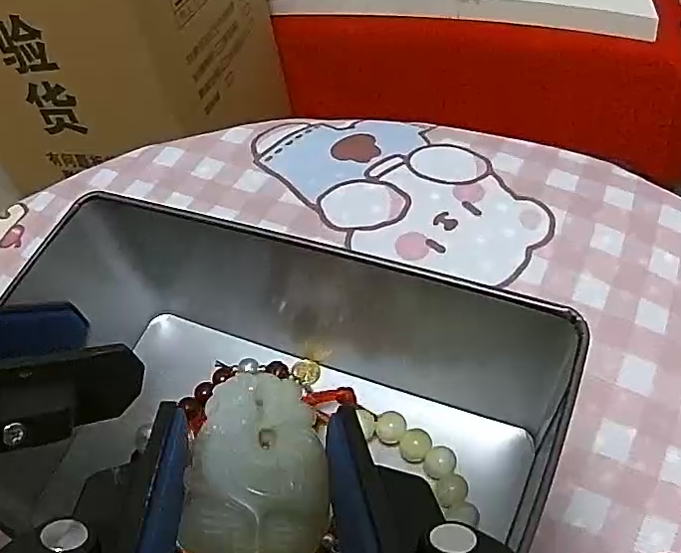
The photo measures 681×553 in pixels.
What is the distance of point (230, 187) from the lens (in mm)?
259

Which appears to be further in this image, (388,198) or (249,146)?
(249,146)

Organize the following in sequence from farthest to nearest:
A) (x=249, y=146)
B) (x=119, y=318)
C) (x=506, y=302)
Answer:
(x=249, y=146) > (x=119, y=318) > (x=506, y=302)

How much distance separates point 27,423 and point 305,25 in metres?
1.01

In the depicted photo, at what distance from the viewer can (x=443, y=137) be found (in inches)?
10.18

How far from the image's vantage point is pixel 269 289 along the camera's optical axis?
0.17m

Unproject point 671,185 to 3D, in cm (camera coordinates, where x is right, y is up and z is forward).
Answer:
(63.9, 16.9, 105.2)

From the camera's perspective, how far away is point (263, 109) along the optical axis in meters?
1.02

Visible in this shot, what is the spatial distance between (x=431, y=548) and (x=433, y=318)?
0.250 ft

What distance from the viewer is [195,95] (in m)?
0.80

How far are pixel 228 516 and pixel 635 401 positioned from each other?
0.445 ft

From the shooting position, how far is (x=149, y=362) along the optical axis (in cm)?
20.8

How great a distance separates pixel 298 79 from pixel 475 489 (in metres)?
1.02

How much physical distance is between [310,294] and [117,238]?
0.208ft

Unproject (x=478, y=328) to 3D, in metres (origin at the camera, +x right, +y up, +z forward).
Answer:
(0.033, -0.012, 0.145)

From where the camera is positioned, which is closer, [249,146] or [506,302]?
[506,302]

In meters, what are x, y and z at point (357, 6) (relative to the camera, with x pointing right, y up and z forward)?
(0.041, 0.468, 1.004)

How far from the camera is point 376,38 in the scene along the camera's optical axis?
98.5 cm

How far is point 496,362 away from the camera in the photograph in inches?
6.06

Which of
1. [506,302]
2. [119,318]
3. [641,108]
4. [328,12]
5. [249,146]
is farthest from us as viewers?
[328,12]

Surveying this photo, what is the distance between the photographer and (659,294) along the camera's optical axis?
0.657 feet

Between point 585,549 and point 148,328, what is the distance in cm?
16.5

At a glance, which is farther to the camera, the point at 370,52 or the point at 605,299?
the point at 370,52
